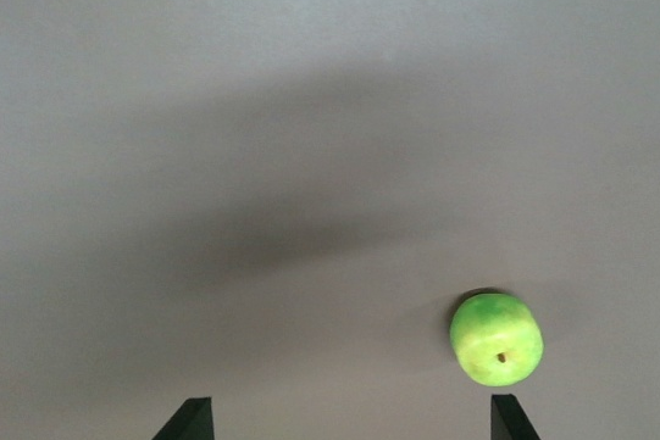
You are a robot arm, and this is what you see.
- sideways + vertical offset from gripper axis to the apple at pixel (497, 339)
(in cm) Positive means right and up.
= [11.1, -6.1]
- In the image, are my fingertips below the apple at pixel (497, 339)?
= yes
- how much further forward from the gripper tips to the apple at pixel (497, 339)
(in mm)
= 238
